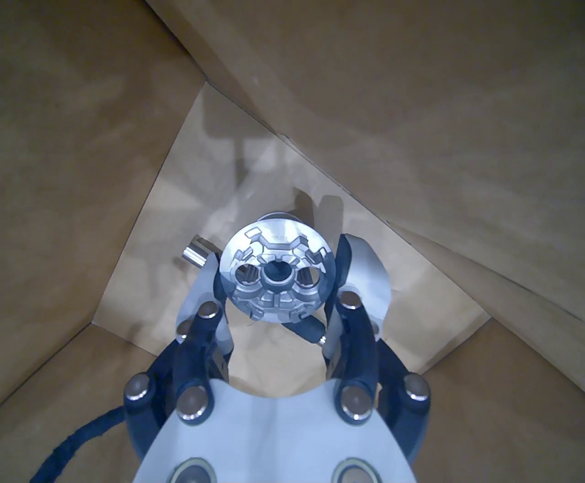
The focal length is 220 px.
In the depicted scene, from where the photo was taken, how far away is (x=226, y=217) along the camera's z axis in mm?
160

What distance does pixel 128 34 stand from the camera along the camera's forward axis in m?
0.06

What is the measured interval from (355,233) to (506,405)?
0.17m

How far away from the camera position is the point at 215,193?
0.15 m

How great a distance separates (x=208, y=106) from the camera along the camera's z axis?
132 millimetres

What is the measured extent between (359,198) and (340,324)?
0.09 m

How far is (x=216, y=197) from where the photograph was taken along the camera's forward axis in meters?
0.15

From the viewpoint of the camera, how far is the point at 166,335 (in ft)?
0.66

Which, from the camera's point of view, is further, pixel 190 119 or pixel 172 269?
pixel 172 269

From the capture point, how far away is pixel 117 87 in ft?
0.25

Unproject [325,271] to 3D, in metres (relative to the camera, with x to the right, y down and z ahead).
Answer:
(0.020, 0.013, 0.104)

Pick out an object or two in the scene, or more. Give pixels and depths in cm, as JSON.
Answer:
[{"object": "round silver metal wheel", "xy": [273, 255], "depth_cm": 10.3}, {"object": "box floor", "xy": [174, 206], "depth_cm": 15.9}, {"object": "small metal cylinder", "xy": [195, 251], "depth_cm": 15.3}]

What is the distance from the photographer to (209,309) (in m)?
0.09

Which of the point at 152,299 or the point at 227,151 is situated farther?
the point at 152,299

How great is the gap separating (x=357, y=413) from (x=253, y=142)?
143 millimetres

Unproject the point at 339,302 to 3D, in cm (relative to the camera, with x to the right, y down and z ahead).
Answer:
(2.2, 2.2, 8.7)

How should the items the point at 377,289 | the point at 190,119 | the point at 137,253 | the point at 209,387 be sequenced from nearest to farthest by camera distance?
1. the point at 209,387
2. the point at 377,289
3. the point at 190,119
4. the point at 137,253

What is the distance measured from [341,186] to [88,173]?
5.19 inches
